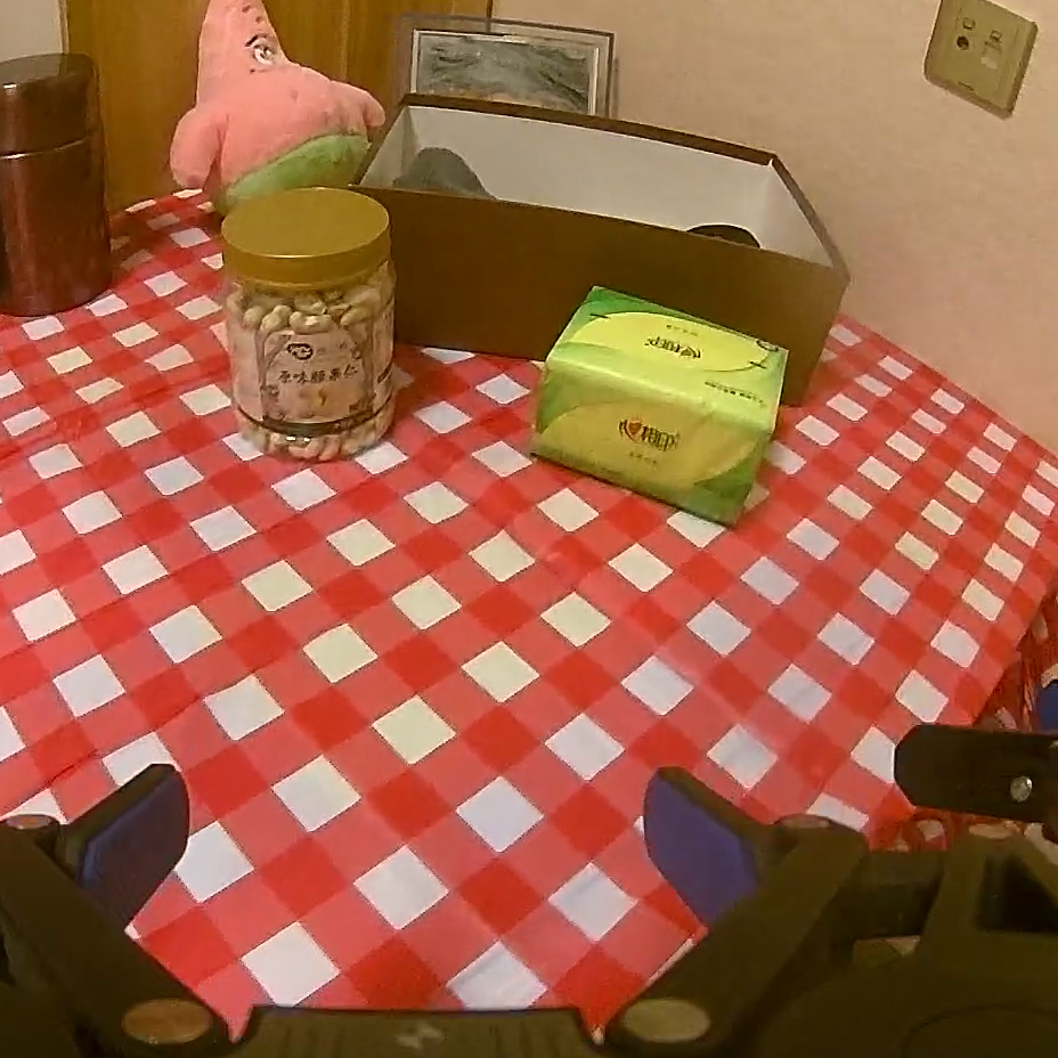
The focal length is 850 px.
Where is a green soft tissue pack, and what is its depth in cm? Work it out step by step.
Position in the image: (662, 400)
Endpoints: (543, 365), (770, 442)
Apparent span = √((770 - 543)² + (442 - 365)²) = 240 px
True span ≈ 13.3 cm
Depth = focal length × true span / apparent span = 850 × 13.3 / 240 = 47.1 cm
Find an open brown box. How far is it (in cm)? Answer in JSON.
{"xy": [623, 238], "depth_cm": 50.8}
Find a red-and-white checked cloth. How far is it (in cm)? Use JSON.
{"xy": [395, 603], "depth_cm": 43.2}
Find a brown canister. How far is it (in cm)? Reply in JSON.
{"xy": [35, 187], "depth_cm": 53.5}
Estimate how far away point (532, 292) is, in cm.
54.9
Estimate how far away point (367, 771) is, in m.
0.362
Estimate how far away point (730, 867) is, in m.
0.103
